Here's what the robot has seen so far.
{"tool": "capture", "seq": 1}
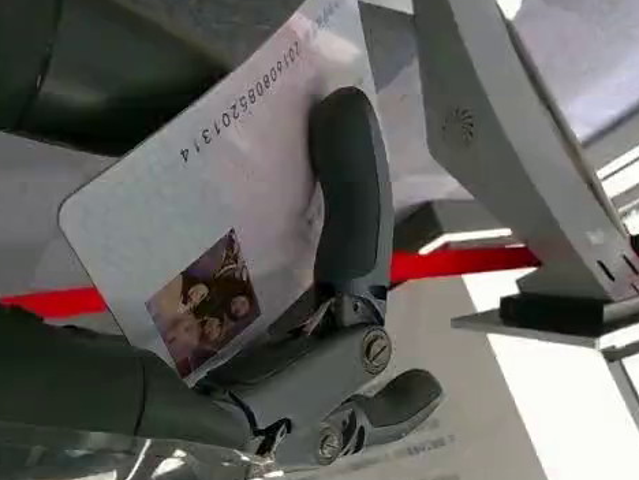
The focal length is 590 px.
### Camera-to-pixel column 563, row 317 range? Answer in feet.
3.5 feet.

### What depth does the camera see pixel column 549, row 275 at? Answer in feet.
3.8 feet.

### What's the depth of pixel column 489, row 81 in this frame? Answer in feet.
4.2 feet.

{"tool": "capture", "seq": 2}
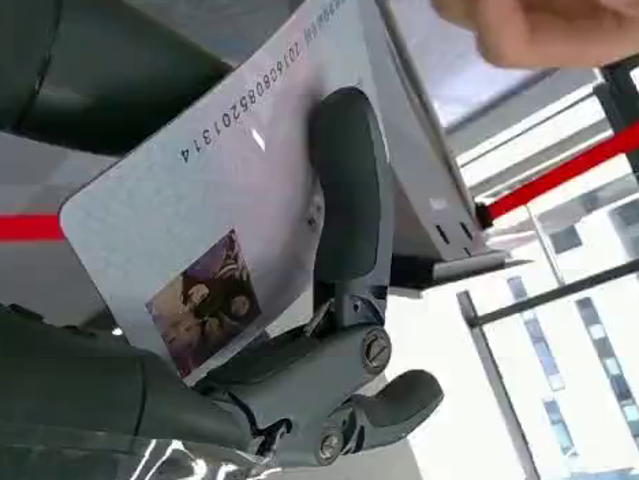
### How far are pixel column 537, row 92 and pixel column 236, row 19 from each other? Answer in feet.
7.3 feet.

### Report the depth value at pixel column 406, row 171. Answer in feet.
4.2 feet.

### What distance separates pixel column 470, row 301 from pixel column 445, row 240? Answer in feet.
9.0 feet.

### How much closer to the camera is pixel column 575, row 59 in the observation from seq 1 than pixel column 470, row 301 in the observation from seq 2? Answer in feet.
4.6 feet.

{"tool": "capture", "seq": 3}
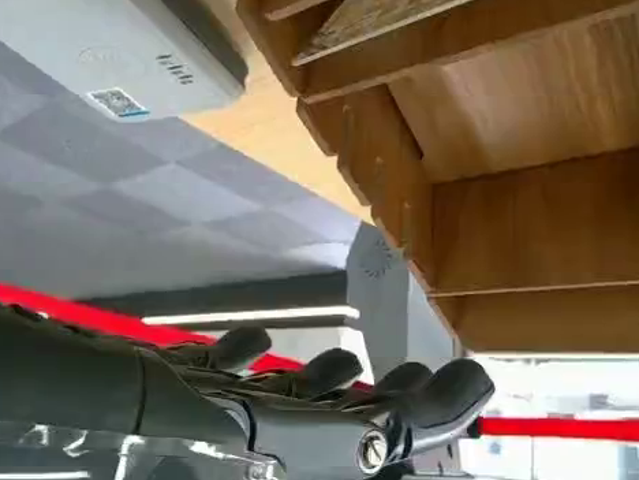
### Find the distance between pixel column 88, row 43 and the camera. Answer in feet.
0.9 feet.

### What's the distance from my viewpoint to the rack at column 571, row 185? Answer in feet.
0.7 feet.

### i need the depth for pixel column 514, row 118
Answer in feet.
0.7 feet.

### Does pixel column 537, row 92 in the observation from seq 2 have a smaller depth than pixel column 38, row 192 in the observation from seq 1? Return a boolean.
False

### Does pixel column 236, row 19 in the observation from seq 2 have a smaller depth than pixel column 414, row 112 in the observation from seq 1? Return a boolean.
True

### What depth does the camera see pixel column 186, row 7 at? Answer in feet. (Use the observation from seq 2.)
5.8 feet.

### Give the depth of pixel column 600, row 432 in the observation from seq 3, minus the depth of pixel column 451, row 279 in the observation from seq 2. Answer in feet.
0.7 feet.

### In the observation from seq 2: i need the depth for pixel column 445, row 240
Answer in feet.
4.1 feet.

